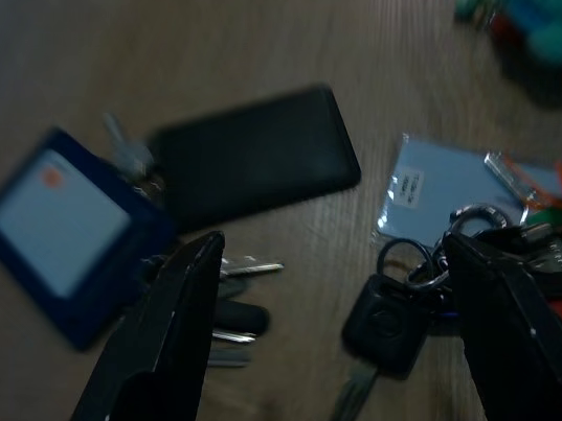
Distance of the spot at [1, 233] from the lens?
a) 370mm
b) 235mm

b) 235mm

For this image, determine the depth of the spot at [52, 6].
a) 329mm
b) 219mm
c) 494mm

a) 329mm

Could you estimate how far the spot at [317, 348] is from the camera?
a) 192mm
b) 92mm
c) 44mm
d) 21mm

a) 192mm

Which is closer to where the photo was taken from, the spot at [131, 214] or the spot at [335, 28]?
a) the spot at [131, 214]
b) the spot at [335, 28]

a) the spot at [131, 214]

